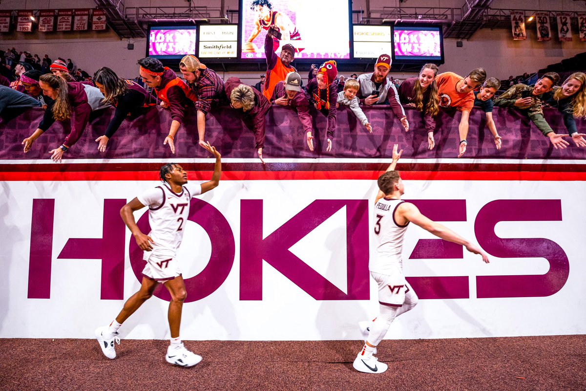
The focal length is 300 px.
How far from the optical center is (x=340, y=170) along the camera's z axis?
366 cm

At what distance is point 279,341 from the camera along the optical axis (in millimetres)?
3410

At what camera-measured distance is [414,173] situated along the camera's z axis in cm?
368

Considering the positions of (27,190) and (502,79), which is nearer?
(27,190)

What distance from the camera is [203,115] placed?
11.3ft

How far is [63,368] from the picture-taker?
9.16ft

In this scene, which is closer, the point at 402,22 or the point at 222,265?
the point at 222,265

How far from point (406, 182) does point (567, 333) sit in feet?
8.55

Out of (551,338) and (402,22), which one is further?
(402,22)

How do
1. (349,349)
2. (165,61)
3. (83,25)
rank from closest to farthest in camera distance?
(349,349) < (165,61) < (83,25)

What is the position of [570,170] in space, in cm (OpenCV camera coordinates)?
(352, -31, 380)

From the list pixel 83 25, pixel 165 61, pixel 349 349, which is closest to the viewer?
pixel 349 349

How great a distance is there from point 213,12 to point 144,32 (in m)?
2.94

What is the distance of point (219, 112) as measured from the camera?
368 centimetres

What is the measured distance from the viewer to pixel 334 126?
3.60 m

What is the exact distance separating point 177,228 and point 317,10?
29.1 ft

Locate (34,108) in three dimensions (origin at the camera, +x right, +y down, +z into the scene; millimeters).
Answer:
(-3182, -1075, 3693)

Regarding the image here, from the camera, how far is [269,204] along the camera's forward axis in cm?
361

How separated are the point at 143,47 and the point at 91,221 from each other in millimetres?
11321

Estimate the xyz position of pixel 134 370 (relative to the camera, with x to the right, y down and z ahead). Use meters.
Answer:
(-1.47, 1.61, 2.77)

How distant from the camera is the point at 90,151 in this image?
3.66m

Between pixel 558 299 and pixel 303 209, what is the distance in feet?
10.7

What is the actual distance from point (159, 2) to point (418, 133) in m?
12.5
